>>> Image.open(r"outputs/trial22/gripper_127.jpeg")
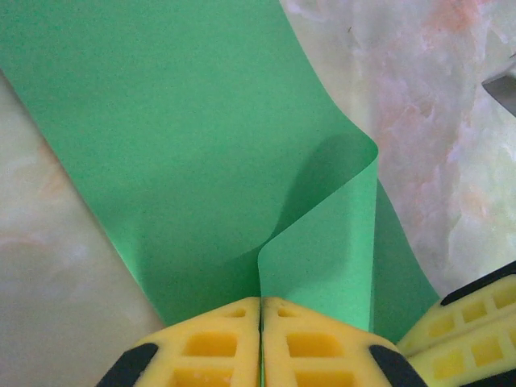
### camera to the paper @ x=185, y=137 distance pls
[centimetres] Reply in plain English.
The z-distance from the camera to the paper @ x=185, y=137 is 9.6 cm.

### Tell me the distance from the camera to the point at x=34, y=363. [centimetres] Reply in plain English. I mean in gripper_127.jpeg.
Looking through the camera, the point at x=34, y=363 is about 7.0 cm away.

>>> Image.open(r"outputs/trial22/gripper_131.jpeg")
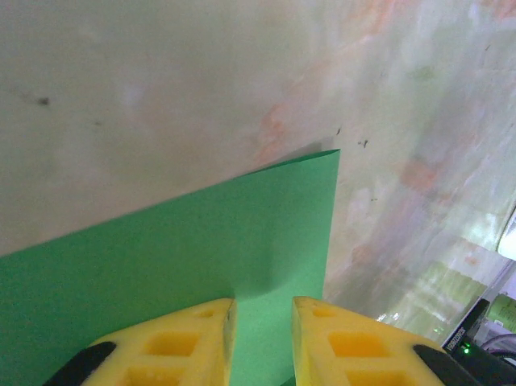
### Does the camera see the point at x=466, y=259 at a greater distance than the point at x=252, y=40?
yep

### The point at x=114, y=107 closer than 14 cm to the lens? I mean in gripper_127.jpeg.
yep

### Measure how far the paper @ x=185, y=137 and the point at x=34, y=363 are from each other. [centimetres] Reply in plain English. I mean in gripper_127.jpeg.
The direct distance between the paper @ x=185, y=137 and the point at x=34, y=363 works out to 6.7 cm.

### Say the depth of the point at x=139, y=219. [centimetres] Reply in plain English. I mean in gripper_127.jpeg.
Seen from the camera, the point at x=139, y=219 lies at a depth of 8.5 cm.

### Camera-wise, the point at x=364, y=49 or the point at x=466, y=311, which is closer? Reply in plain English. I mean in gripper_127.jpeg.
Weighing the point at x=364, y=49 against the point at x=466, y=311 for camera distance, the nearer is the point at x=466, y=311.

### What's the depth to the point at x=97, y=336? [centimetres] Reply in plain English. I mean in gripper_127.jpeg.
The point at x=97, y=336 sits 7.7 cm from the camera.

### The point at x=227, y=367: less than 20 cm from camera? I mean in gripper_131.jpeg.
yep

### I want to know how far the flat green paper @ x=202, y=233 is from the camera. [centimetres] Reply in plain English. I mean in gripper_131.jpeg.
The flat green paper @ x=202, y=233 lies at roughly 7.6 cm from the camera.

